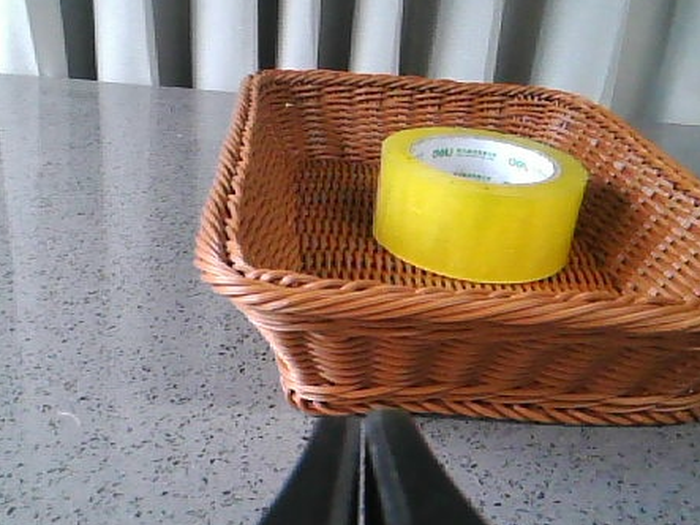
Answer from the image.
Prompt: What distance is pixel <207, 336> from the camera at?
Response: About 36.2 centimeters from the camera.

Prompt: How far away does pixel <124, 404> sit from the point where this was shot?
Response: Looks like 31.3 centimeters.

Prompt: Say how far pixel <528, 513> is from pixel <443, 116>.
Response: It comes to 33.6 centimeters.

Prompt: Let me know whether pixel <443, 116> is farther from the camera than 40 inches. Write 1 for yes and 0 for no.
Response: 0

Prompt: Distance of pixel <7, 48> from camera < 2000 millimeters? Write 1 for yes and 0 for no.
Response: 1

